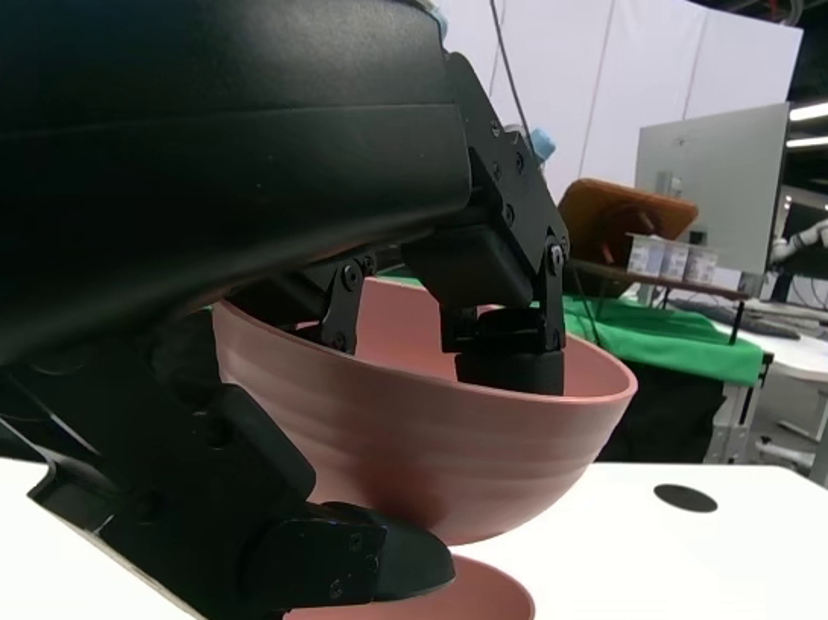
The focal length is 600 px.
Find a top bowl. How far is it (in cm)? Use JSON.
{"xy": [459, 459], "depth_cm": 12.9}
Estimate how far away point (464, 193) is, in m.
0.09
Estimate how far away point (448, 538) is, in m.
0.15
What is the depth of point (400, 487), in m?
0.13
